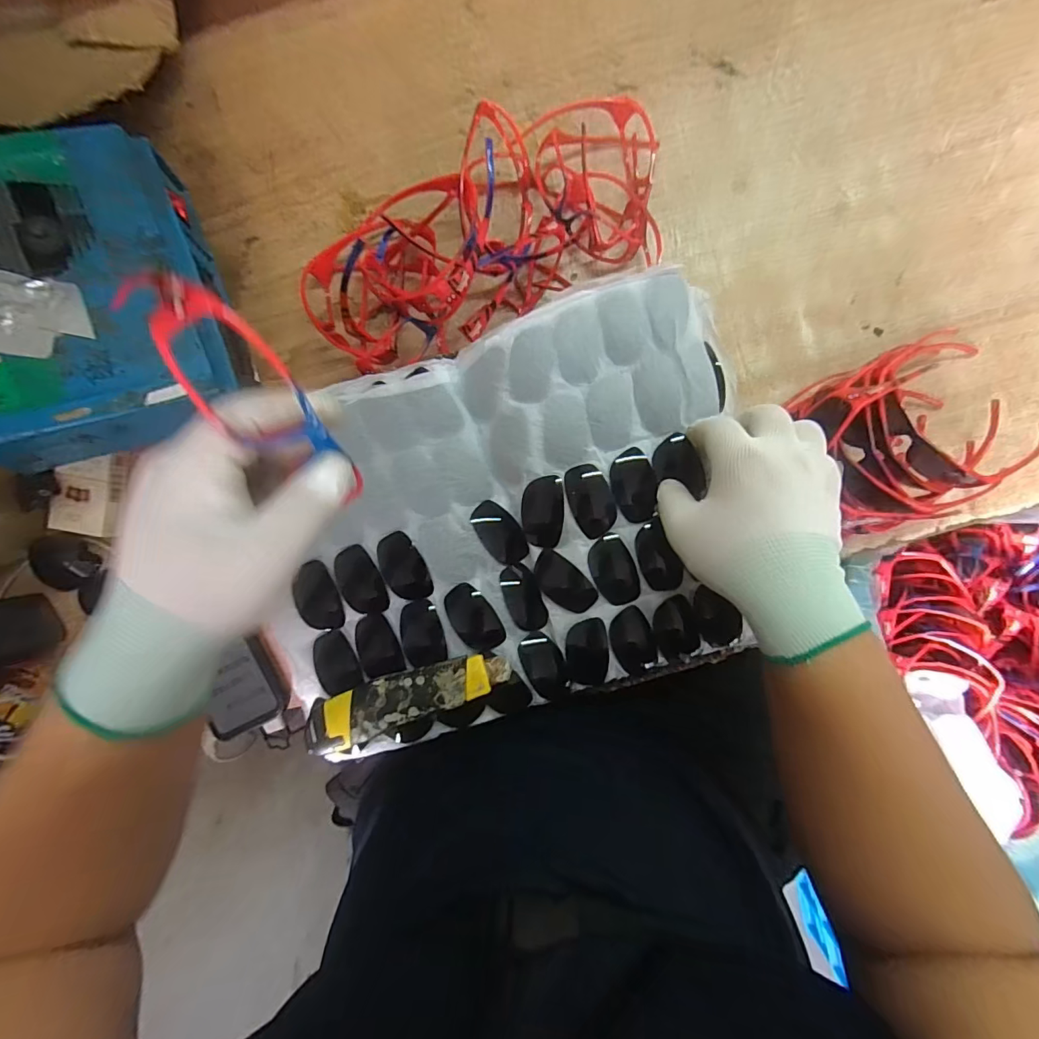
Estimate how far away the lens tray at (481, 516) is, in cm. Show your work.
Edge pixels: (283, 608), (703, 491)
Physical size parallel to the image plane ≈ 34.0 cm
Size in pixels = √((703 − 283)² + (608 − 491)²) = 436 px
Focal length ≈ 480 px
Distance from the camera = focal length × physical size / size in pixels = 480 × 34.0 / 436 = 37.4 cm
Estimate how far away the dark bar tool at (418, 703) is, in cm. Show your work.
Edge pixels: (308, 740), (509, 664)
Physical size parallel to the image plane ≈ 16.3 cm
Size in pixels = √((509 − 308)² + (740 − 664)²) = 215 px
Distance from the camera = focal length × physical size / size in pixels = 480 × 16.3 / 215 = 36.4 cm
